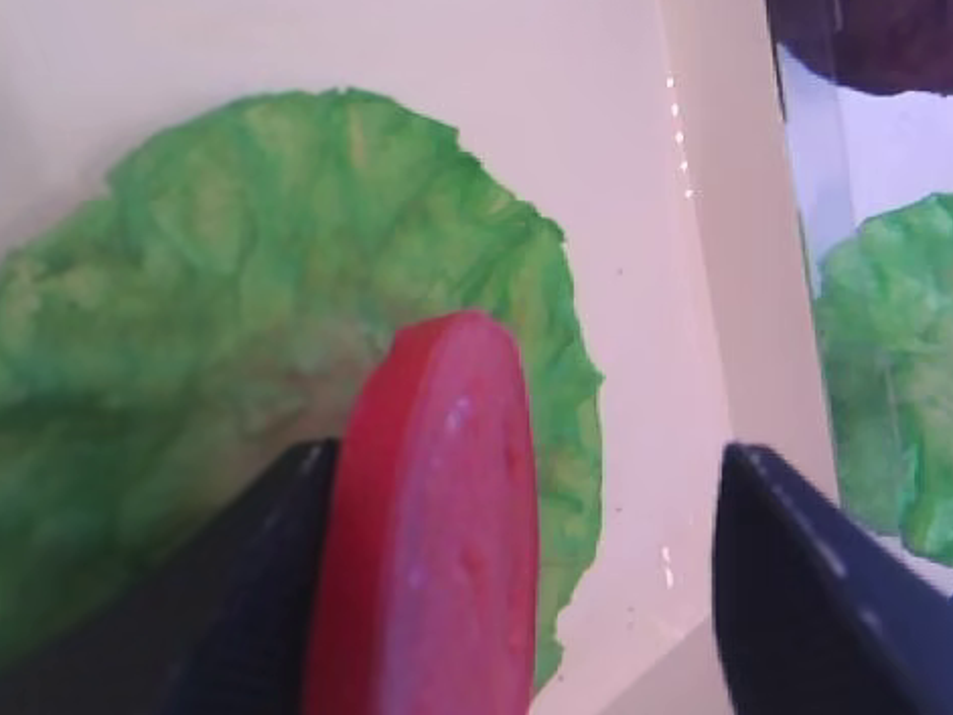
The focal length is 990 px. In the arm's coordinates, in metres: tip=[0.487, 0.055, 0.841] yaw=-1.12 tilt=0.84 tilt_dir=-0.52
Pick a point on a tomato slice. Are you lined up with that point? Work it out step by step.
Tomato slice: at (432, 560)
Going straight down, the gripper lands at: (342, 448)
Offset right in the picture ≈ -0.017 m (measured in the arm's xy plane; from this camera angle, the point appears right of the landing spot)
Offset up in the picture ≈ -0.006 m
Picture right, in the arm's axes = (cos(yaw), sin(yaw)) = (cos(-1.12), sin(-1.12)) = (0.436, -0.900)
Picture up, in the arm's axes = (-sin(yaw), cos(yaw)) = (0.900, 0.436)
Move = offset right × picture right + offset up × picture up = -0.017 × (0.436, -0.900) + (-0.006) × (0.900, 0.436) = (-0.013, 0.013) m
New position = tip + move = (0.487, 0.055) + (-0.013, 0.013) = (0.474, 0.068) m
Distance to move = √((-0.013)² + 0.013²) = 0.018 m
Lined up (within 0.02 m)? 0.018 < 0.02, so yes
